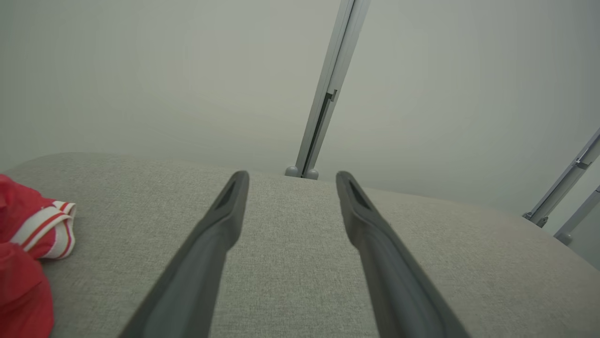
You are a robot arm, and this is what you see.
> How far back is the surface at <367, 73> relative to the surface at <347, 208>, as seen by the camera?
0.540 m.
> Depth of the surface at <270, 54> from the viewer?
0.580 m.
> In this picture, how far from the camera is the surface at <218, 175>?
0.403 m.
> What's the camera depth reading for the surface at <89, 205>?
0.275 m.
